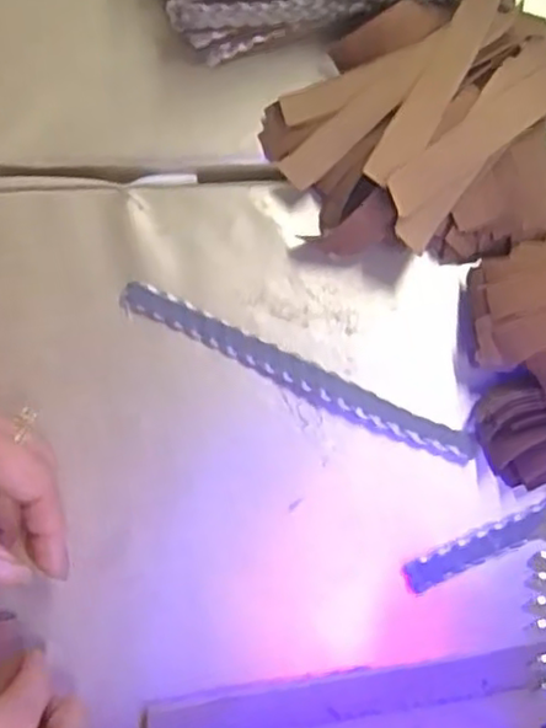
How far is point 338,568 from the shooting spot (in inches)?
14.06

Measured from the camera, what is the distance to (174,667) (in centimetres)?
34.5

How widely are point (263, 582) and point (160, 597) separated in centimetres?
4.4

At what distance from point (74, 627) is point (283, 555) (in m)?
0.09

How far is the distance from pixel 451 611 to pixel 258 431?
114 mm

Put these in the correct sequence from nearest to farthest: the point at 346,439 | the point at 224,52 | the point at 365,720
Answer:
the point at 365,720, the point at 346,439, the point at 224,52

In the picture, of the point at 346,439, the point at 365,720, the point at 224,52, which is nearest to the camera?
the point at 365,720

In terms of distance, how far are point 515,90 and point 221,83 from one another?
0.14 m

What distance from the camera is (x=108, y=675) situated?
1.121 feet

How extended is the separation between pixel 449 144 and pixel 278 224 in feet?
0.28

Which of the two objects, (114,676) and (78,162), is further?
(78,162)

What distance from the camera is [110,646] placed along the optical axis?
0.34 m

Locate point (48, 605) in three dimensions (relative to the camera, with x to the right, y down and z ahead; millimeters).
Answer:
(-94, 101, 349)

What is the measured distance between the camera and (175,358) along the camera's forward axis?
0.37m

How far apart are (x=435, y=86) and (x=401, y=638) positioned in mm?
245

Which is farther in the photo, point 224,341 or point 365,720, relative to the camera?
point 224,341

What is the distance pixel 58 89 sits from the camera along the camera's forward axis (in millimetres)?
407

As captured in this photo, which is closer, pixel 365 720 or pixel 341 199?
pixel 365 720

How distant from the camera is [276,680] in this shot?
34.3cm

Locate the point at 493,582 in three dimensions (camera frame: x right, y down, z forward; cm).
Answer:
(9.5, 9.4, 35.2)

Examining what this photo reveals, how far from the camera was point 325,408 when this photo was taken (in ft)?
1.21

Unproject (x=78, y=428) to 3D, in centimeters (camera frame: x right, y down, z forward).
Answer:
(-8.6, 2.8, 36.4)

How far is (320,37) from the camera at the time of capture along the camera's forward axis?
0.42m
